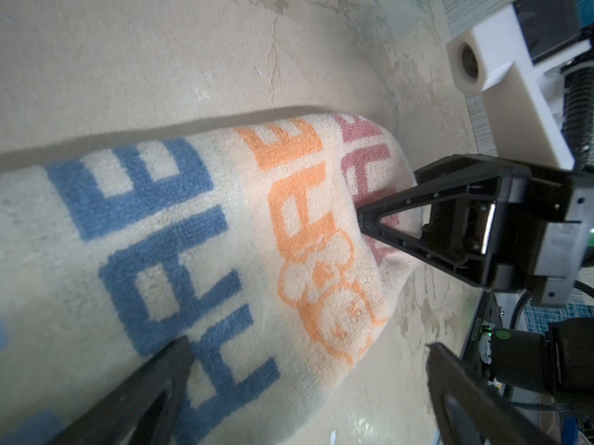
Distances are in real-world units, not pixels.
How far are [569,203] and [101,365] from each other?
0.637 feet

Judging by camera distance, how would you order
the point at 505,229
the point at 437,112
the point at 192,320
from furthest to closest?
the point at 437,112 → the point at 505,229 → the point at 192,320

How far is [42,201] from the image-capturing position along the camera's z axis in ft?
0.240

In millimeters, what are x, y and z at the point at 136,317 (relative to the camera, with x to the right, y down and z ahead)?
(-54, 30, 86)

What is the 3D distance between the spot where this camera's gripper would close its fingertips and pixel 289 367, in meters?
0.026

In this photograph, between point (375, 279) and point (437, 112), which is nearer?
point (375, 279)

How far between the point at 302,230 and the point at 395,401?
0.161 m

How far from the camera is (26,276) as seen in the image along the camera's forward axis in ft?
0.235

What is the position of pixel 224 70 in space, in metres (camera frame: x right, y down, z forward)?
(-0.037, -0.074, 0.128)

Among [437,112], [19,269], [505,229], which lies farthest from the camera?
[437,112]

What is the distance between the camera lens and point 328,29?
0.622 ft

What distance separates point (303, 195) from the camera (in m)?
0.129

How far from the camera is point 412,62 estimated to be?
0.959ft

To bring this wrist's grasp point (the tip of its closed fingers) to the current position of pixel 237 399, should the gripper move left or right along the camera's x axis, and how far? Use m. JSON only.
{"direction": "left", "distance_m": 0.027}

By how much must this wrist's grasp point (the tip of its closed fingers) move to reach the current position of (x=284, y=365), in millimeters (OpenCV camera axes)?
(-8, 13, 20)

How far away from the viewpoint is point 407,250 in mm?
155

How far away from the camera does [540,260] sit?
0.392 feet

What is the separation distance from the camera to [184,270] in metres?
0.094

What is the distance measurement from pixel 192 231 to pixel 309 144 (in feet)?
0.234

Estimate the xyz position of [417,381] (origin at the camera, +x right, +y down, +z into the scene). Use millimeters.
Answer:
(107, 131, 221)

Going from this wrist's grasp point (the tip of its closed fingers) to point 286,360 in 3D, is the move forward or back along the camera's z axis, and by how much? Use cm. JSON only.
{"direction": "forward", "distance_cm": 2.1}

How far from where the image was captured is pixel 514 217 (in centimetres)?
13.1

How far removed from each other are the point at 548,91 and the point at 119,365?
0.225m

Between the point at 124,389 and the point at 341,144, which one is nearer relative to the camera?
the point at 124,389

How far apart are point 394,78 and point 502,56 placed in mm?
152

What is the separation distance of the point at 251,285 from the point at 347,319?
0.057 m
